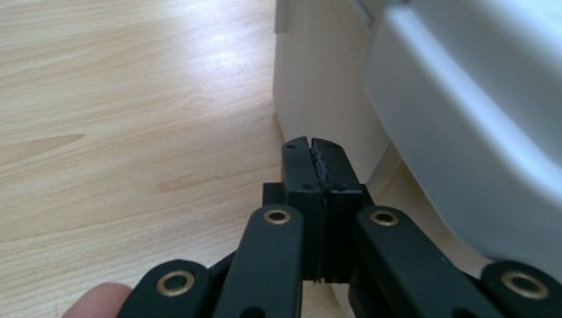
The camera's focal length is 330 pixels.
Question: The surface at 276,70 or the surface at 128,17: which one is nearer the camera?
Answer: Should be the surface at 276,70.

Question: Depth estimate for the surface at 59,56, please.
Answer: It's 9 in away.

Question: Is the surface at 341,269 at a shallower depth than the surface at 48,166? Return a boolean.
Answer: True

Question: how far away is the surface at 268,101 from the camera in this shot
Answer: Roughly 9 in.

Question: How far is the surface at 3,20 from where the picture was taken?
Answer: 10 in.

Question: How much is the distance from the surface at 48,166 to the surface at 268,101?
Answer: Roughly 6 in in a straight line.

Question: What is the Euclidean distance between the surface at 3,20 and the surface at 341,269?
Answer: Around 13 in, point to point.

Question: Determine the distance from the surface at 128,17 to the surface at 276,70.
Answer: It's about 6 in.

